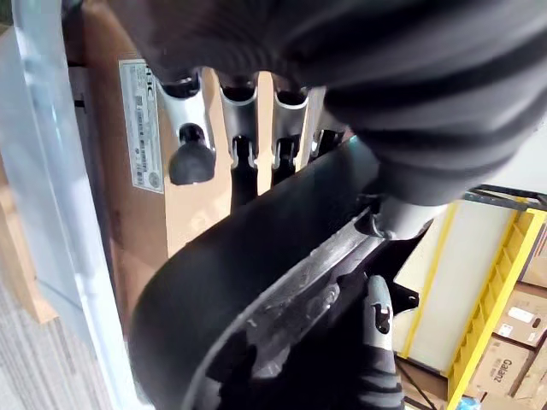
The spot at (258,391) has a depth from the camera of 161 mm.
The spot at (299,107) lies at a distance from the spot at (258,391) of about 167 mm.
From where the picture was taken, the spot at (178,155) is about 134 mm away.
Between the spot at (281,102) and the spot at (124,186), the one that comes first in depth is the spot at (281,102).
